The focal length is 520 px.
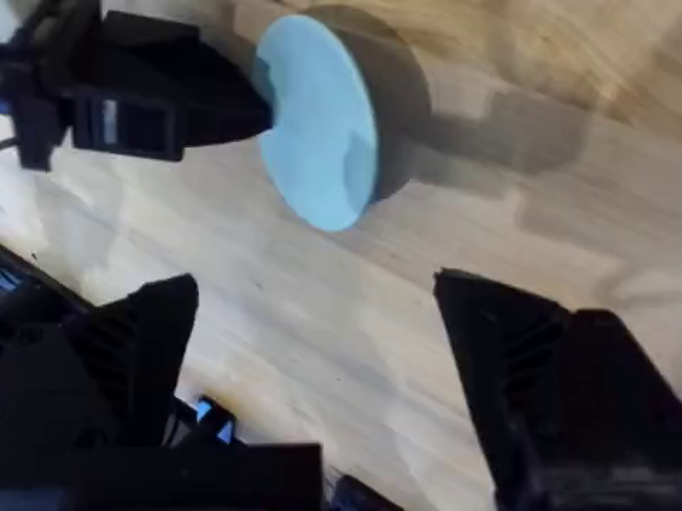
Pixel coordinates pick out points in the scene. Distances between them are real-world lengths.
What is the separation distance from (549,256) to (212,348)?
325mm

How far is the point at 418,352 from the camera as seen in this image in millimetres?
358

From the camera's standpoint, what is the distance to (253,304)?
42.2 cm

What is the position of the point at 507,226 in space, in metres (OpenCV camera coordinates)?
(0.087, -0.015, 0.279)

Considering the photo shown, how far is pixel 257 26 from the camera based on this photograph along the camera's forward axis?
11.38 inches

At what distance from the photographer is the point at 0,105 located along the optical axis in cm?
25.3

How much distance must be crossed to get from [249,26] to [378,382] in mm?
261

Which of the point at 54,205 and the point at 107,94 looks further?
the point at 54,205

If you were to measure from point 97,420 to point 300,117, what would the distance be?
20.6cm

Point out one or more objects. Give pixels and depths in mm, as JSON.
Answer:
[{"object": "pale light blue plate", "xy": [317, 117], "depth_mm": 271}]

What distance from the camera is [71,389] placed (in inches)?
4.70

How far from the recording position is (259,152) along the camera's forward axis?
0.336 meters

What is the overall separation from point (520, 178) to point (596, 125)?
4.1cm

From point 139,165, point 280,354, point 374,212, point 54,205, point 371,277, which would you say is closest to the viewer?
point 374,212

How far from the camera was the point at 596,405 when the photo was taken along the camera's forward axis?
11.9 centimetres

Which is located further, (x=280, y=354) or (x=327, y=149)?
(x=280, y=354)

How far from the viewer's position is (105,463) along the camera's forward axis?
9.8cm

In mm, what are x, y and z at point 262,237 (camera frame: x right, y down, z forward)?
(-58, -13, 376)
